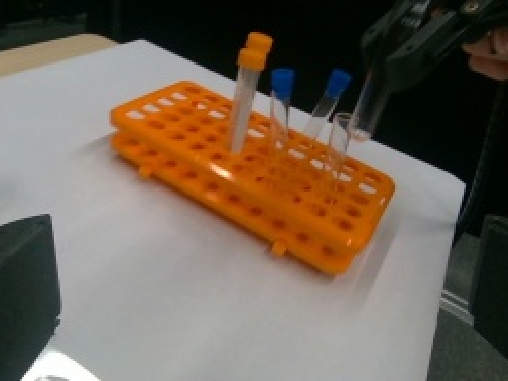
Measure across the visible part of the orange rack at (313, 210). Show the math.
Physical size ~ 24.3 cm
Opposite edges: (116, 107), (372, 235)
Size in pixels = sqrt((372 - 116)**2 + (235 - 107)**2) = 286 px
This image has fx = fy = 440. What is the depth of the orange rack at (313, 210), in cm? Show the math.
Distance from the camera = focal length * physical size / size in pixels = 440 * 24.3 / 286 = 37.4 cm
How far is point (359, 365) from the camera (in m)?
0.290
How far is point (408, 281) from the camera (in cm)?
36.7
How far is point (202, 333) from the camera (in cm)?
28.2
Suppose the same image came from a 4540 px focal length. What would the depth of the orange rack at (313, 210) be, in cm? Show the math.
Distance from the camera = focal length * physical size / size in pixels = 4540 * 24.3 / 286 = 385.7 cm
